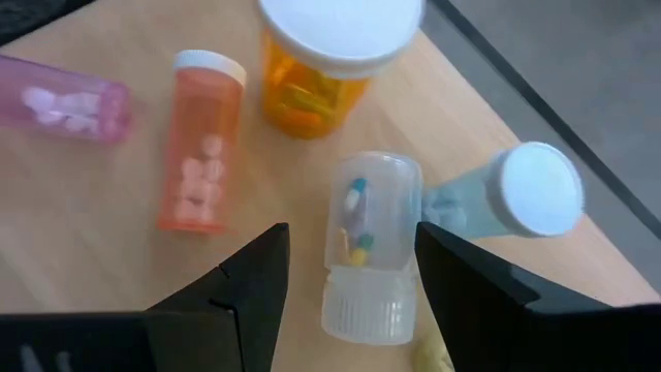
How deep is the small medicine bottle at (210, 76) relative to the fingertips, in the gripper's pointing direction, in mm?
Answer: In the pointing direction, the distance still to close between the jaws and the small medicine bottle at (210, 76) is 28 mm.
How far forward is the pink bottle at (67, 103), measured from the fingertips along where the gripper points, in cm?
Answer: In the pointing direction, the distance still to close between the jaws and the pink bottle at (67, 103) is 2.7 cm.
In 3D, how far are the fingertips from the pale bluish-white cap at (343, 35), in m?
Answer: Straight-line range from the fingertips to the pale bluish-white cap at (343, 35): 0.061 m.
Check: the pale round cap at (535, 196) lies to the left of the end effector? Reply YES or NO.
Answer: NO
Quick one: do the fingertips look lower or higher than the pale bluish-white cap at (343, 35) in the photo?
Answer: The fingertips are lower in the photo.
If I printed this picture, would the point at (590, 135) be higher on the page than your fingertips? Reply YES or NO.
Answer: YES.
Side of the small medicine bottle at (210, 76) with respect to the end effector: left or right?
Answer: With the gripper as reference, the small medicine bottle at (210, 76) sits to the left.
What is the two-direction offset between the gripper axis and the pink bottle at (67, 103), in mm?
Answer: In the gripper's frame, pointing the fingers straight at the pink bottle at (67, 103) calls for a shift of 105 mm to the left and 40 mm up.
